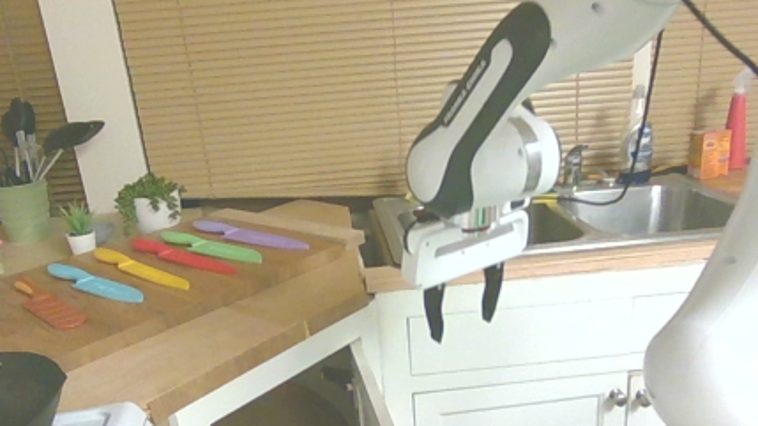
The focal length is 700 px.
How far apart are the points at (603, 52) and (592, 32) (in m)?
0.03
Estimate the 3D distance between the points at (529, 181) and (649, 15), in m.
0.23
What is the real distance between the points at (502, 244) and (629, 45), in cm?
38.1
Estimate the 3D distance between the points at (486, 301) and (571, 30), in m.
0.47
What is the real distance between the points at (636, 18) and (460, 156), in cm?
20.5
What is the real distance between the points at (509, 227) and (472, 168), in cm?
25.0
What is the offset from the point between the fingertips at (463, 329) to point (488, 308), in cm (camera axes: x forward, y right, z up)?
0.2, 3.6, 3.1
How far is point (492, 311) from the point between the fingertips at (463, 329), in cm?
4.9
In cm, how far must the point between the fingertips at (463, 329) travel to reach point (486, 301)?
5.3
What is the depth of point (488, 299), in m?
1.00
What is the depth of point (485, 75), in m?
0.66
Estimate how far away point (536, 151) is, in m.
0.77
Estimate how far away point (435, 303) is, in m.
0.94
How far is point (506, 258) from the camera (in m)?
0.97
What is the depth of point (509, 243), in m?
0.97
